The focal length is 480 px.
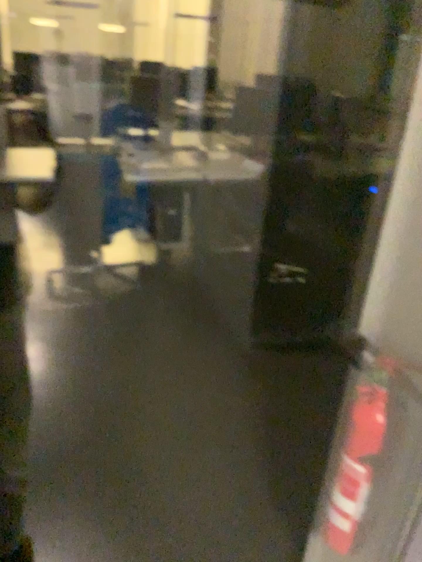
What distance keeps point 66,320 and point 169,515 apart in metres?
1.44

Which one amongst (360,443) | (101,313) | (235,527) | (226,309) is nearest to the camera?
(360,443)

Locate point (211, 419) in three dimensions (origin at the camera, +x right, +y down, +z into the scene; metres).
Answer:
(0.00, 0.64, 2.12)

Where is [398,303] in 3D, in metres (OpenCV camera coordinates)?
(0.37, 0.06, 0.95)

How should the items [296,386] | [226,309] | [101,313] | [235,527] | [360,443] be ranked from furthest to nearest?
[226,309], [101,313], [296,386], [235,527], [360,443]

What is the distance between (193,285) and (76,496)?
1.87 meters

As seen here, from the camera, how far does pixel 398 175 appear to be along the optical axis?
0.94 m

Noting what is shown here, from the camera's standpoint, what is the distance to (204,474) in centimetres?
182

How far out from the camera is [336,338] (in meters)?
2.81

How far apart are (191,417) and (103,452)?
0.42 meters

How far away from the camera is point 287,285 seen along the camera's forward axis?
11.5 feet

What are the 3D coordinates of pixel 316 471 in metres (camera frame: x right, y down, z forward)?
(0.42, 0.77, 1.88)

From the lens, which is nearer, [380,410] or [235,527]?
[380,410]

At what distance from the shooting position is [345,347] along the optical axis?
2.41 m

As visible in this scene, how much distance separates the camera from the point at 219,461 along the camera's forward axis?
189 cm

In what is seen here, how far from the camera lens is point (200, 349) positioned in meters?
2.64

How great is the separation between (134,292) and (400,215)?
2426mm

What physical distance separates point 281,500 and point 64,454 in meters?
0.84

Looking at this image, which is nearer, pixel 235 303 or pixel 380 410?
pixel 380 410

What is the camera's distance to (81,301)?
300 cm

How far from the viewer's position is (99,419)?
2049 mm

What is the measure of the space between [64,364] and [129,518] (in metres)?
0.98
